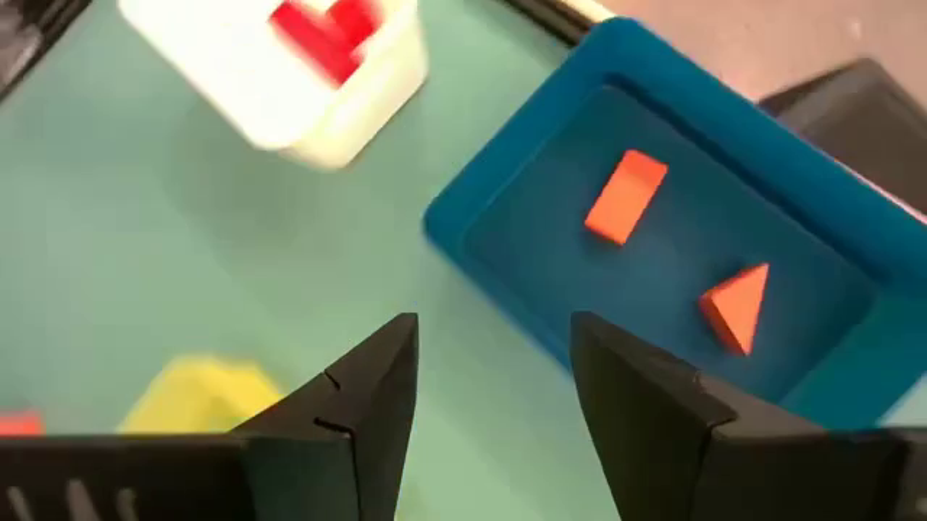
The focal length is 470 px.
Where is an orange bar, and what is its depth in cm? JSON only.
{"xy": [625, 196], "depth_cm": 32.5}
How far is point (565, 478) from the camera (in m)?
0.323
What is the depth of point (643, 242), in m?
0.335
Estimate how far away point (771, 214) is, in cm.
32.2
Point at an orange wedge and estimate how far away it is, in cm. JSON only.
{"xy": [739, 307], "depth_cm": 29.0}
